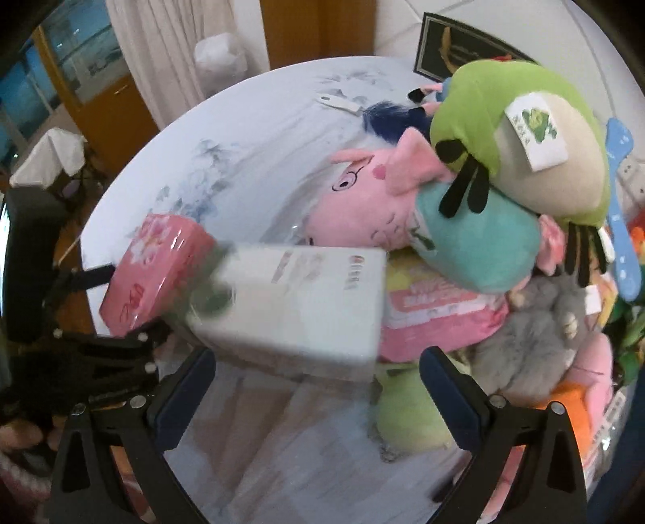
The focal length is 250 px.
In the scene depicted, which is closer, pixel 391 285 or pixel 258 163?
pixel 391 285

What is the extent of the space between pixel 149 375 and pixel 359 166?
19.8 centimetres

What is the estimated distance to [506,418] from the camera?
5.1 cm

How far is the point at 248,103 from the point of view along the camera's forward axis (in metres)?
0.34

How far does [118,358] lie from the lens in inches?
4.28

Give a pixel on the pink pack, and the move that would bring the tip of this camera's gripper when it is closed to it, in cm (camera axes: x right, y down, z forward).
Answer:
[157,270], offset (-11.7, -4.0, 2.5)

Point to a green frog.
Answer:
(524,133)

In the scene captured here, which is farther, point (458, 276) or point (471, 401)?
point (458, 276)

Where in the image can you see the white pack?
[298, 302]

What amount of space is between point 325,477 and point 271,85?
1.893 feet

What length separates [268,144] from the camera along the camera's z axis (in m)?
0.28

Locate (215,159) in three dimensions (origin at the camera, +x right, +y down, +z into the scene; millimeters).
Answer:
(-135, -154, 284)

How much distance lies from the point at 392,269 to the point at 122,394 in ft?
0.64

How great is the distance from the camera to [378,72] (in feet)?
1.27

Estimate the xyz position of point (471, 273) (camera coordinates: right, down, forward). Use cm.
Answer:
(9.5, -0.1, 13.3)

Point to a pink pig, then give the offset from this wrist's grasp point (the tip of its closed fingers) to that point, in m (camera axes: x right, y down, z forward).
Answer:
(375, 202), offset (0.036, -0.084, 0.023)

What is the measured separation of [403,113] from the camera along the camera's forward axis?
9.85 inches

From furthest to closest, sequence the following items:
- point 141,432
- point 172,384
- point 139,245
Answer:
1. point 139,245
2. point 172,384
3. point 141,432

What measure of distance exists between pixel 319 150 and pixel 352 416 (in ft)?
0.92

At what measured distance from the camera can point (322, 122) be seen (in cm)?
30.1

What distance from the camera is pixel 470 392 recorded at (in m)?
0.07
